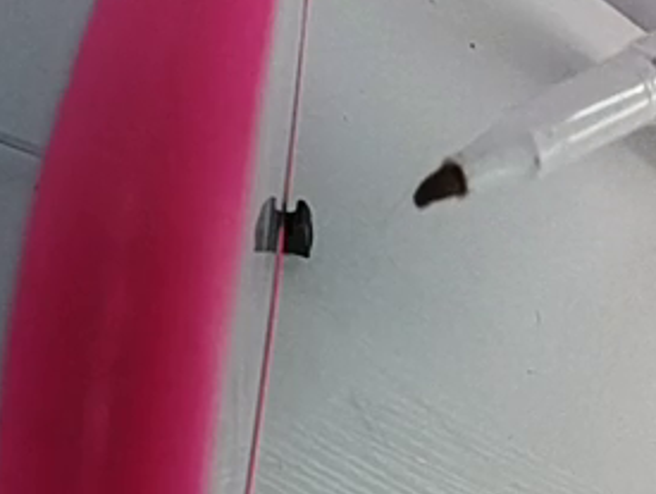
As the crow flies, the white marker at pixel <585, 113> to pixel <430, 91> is 419 mm.
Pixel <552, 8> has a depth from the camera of 626 mm.
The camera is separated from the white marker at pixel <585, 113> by 83 mm.
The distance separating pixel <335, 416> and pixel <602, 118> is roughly 280 mm.
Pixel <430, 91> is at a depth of 492 mm.
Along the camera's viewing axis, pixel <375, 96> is 466 mm out.
